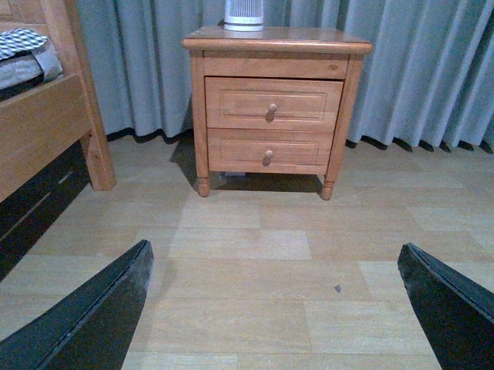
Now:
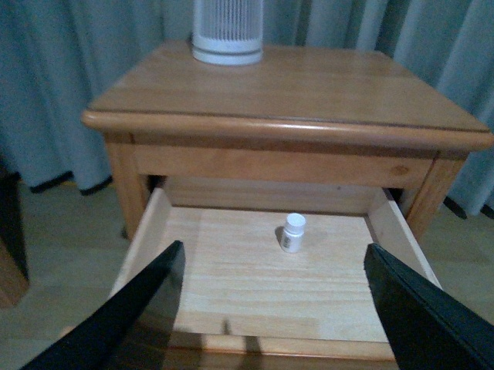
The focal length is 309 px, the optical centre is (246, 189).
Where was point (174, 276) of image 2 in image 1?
on the gripper
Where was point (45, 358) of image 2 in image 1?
on the gripper
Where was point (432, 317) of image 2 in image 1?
on the gripper
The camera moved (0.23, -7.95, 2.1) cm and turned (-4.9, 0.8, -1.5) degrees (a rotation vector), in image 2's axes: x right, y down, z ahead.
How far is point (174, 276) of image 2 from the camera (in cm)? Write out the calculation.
Match in image 1: it moves with the camera, so can't triangulate
Depth ≈ 9.6 cm
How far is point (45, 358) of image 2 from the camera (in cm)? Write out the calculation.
Match in image 1: it moves with the camera, so can't triangulate
Depth ≈ 5.6 cm
